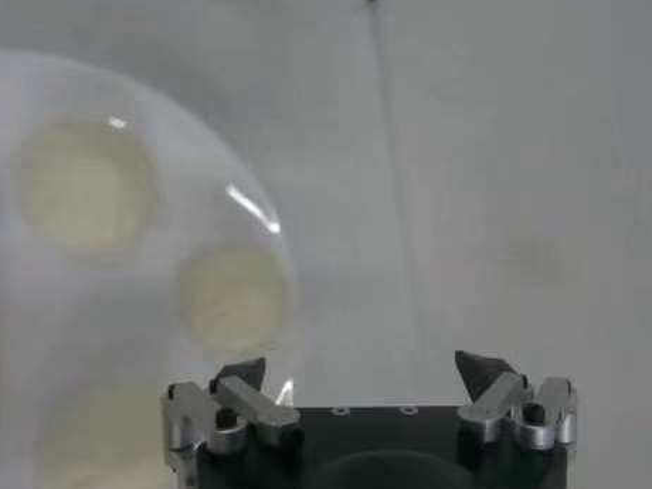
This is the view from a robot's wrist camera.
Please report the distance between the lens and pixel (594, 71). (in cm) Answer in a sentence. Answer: Seen from the camera, pixel (594, 71) lies at a depth of 40.9 cm.
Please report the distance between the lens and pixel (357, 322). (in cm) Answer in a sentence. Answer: Seen from the camera, pixel (357, 322) lies at a depth of 46.1 cm.
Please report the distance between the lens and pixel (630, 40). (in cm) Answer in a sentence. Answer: Seen from the camera, pixel (630, 40) lies at a depth of 39.1 cm.
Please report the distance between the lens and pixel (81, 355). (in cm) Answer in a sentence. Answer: Seen from the camera, pixel (81, 355) lies at a depth of 28.4 cm.
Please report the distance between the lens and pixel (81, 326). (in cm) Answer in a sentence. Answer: Seen from the camera, pixel (81, 326) lies at a depth of 28.8 cm.
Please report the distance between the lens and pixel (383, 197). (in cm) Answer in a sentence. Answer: Seen from the camera, pixel (383, 197) lies at a depth of 52.7 cm.
